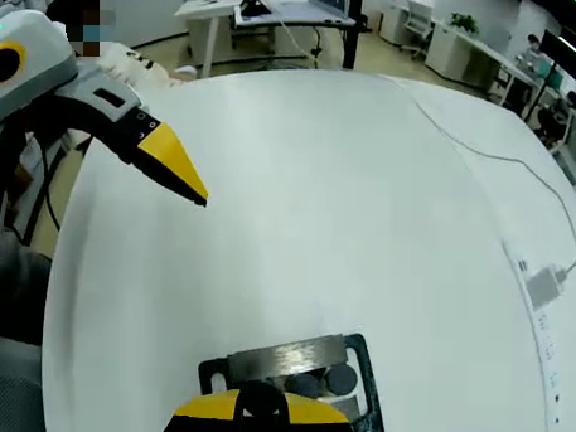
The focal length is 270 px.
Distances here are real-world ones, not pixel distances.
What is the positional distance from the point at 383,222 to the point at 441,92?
0.511 metres

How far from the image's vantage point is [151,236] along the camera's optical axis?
246mm

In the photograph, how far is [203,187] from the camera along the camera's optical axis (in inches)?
5.06

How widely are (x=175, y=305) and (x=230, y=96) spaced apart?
1.156 ft

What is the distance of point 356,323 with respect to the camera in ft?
0.687

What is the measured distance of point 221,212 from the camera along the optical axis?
0.268m

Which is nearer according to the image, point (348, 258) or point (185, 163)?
point (185, 163)

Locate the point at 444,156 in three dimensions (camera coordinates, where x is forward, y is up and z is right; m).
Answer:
(0.368, 0.104, 0.247)

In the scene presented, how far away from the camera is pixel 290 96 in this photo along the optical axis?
0.423 metres

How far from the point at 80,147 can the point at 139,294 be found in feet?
1.869

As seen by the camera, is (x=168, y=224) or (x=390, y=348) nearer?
(x=390, y=348)

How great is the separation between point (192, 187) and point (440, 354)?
24.4cm

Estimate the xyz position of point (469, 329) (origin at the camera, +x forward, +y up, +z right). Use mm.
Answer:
(210, -102, 190)

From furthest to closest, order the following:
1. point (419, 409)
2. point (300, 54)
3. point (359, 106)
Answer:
point (300, 54)
point (359, 106)
point (419, 409)

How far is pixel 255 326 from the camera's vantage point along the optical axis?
0.201 metres

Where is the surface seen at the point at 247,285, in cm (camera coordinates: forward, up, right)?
(22.3, -5.9, -3.4)

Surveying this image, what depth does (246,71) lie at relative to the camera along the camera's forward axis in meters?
2.234

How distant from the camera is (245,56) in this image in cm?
241.4

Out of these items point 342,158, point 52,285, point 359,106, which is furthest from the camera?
point 359,106

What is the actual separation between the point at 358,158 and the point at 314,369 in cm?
26.5

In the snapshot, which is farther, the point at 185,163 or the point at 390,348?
the point at 390,348

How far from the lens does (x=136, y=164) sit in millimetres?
128

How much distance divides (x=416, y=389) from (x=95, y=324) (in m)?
0.298
